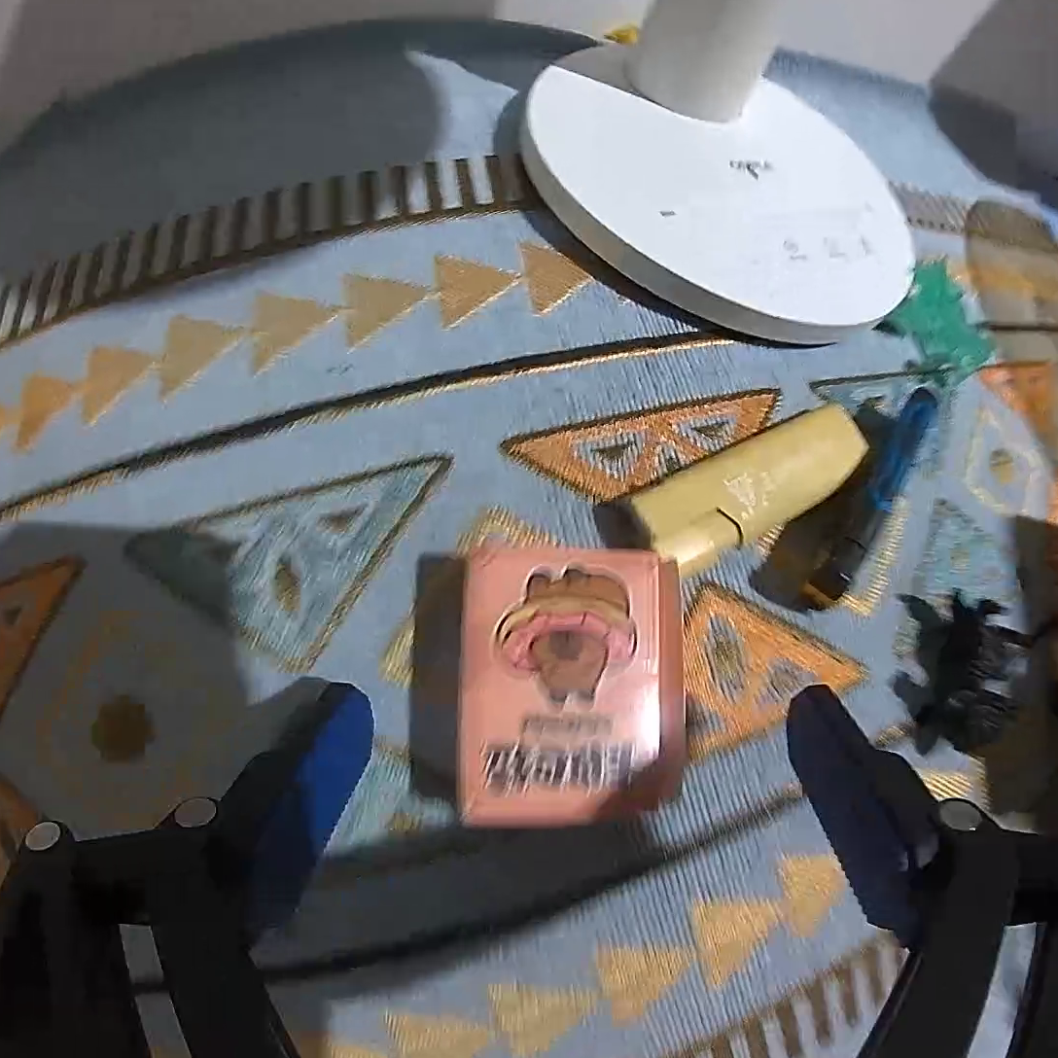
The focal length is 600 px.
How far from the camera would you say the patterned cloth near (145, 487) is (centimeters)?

Approximately 12.3 cm.

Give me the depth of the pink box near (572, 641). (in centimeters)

That's 11.6 cm.

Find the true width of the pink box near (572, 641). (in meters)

Something like 0.045 m.

